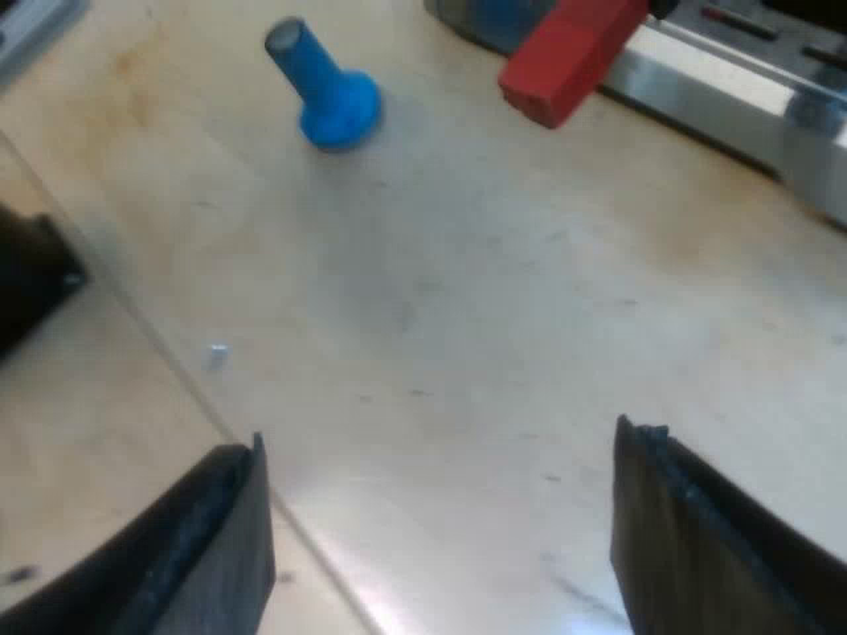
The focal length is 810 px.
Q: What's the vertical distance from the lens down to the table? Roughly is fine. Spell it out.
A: thirty-three centimetres
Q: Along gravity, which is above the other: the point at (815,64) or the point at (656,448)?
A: the point at (656,448)
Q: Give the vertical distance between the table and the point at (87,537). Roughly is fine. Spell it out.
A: zero centimetres
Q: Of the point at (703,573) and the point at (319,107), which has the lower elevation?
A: the point at (319,107)
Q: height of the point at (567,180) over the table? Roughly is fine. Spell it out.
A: zero centimetres
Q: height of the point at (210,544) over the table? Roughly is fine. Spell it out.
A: twenty-five centimetres
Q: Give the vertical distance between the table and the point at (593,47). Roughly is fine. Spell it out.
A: fifteen centimetres
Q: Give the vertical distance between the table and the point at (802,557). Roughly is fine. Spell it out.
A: twenty-four centimetres
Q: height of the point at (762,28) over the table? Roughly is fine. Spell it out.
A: six centimetres
